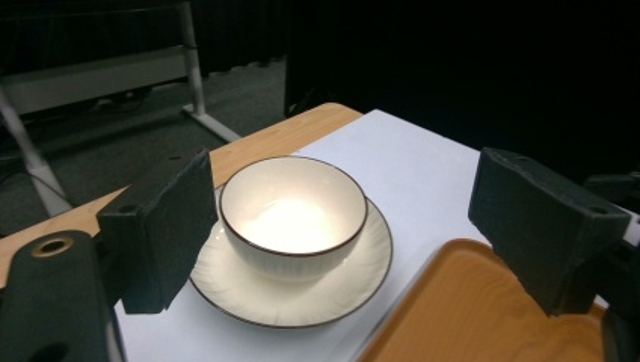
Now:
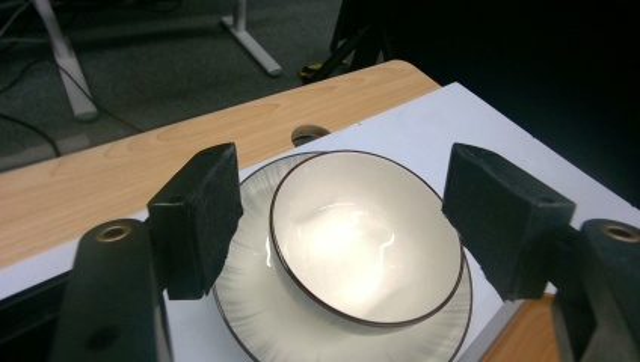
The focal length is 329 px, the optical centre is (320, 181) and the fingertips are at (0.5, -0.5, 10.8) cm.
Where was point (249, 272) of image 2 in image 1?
[218, 264]
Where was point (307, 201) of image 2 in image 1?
[253, 202]
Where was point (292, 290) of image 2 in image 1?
[255, 257]
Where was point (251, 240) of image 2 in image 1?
[217, 243]
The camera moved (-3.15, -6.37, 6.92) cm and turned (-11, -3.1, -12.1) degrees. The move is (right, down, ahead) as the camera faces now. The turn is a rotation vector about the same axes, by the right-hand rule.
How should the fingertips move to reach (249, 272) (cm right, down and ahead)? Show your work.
Same point in image 1: (218, 264)
Lens distortion: small
Corrected for the turn = (218, 264) rotated by (11, 3.1, 12.1) degrees = (231, 179)
Shift in y = 179 − 272 = -93 px
Pixels from centre = 179 − 181 = -2 px
Depth = (focal length × move down − pixels from centre × move ahead) / shift = (329 × (-6.37) − (-2) × 6.92) / (-93) = (-2095.73 − (-13.84)) / (-93) = -2081.89 / (-93) = 22.4 cm
Right of the camera = (x − centre x) × depth / focal length = (249 − 320) × 22.4 / 329 = -4.8 cm
Down from the camera = (y − centre y) × depth / focal length = (272 − 181) × 22.4 / 329 = 6.2 cm
Offset = (right, down, depth) − fingertips = (-4.8, 6.2, 22.4) − (0.5, -0.5, 10.8) = (-5.3, 6.7, 11.6) cm
If I closed now, would that point be between the fingertips? no
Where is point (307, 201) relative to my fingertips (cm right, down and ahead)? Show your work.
Same point in image 1: (253, 202)
Lens distortion: small
Corrected for the turn = (253, 202) rotated by (11, 3.1, 12.1) degrees = (274, 126)
Shift in y = 126 − 201 = -75 px
Pixels from centre = 126 − 181 = -55 px
Depth = (focal length × move down − pixels from centre × move ahead) / shift = (329 × (-6.37) − (-55) × 6.92) / (-75) = (-2095.73 − (-380.6)) / (-75) = -1715.13 / (-75) = 22.9 cm
Right of the camera = (x − centre x) × depth / focal length = (307 − 320) × 22.9 / 329 = -0.9 cm
Down from the camera = (y − centre y) × depth / focal length = (201 − 181) × 22.9 / 329 = 1.4 cm
Offset = (right, down, depth) − fingertips = (-0.9, 1.4, 22.9) − (0.5, -0.5, 10.8) = (-1.4, 1.9, 12.1) cm
If I closed now, would that point be between the fingertips? no
